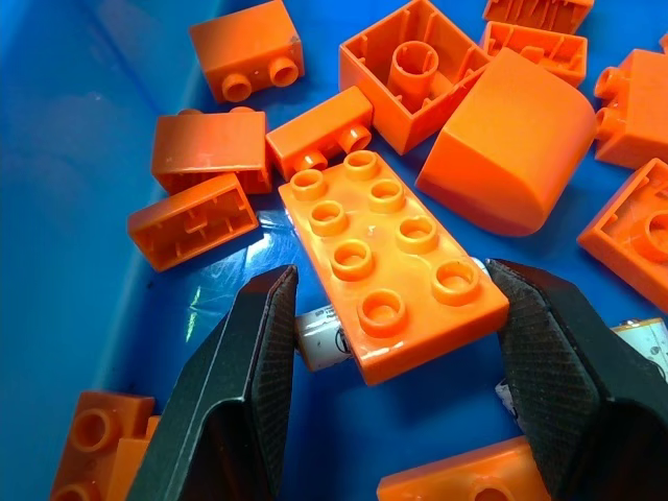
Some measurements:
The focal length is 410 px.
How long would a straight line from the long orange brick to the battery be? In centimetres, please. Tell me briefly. About 2.1 cm.
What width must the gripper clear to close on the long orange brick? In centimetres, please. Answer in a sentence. It measures about 3.1 cm.
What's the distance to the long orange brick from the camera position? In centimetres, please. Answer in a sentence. The camera is 8.9 cm from the long orange brick.
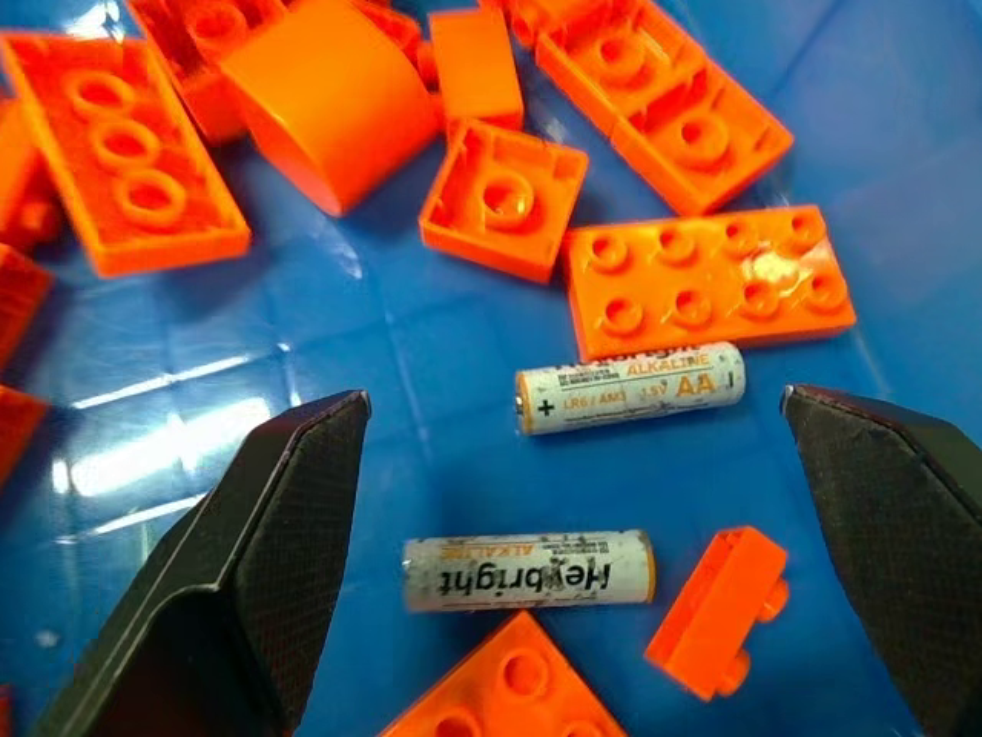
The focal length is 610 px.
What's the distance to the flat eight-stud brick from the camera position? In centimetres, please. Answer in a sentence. The camera is 13.0 cm from the flat eight-stud brick.
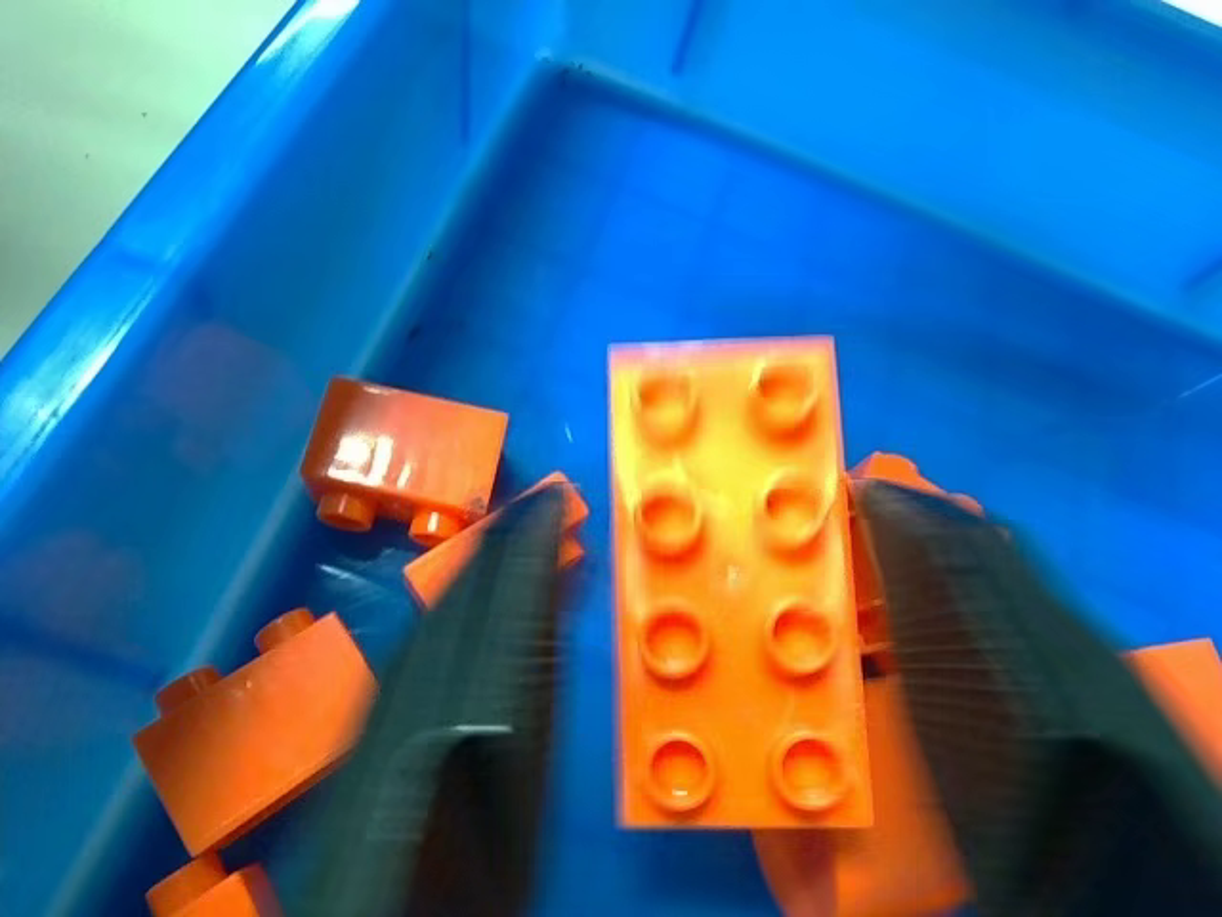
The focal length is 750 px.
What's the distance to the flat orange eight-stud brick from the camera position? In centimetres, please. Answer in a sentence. The camera is 9.5 cm from the flat orange eight-stud brick.
